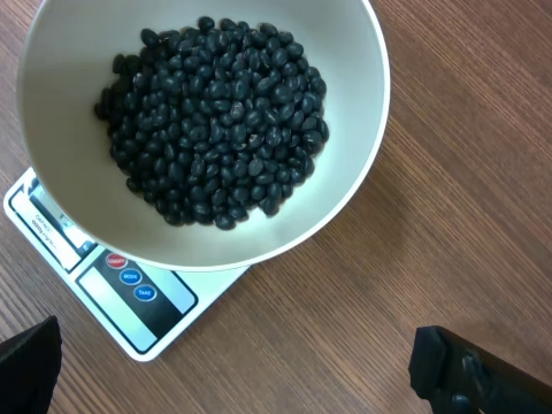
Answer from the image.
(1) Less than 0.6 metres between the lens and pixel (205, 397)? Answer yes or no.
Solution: yes
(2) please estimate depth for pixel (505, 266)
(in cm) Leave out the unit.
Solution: 26.4
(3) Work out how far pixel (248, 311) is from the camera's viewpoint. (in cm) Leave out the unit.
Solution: 25.5
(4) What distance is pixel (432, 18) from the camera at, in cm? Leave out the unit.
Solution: 27.7
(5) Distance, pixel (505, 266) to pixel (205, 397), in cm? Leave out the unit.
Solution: 22.1
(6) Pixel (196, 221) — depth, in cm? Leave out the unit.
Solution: 21.5
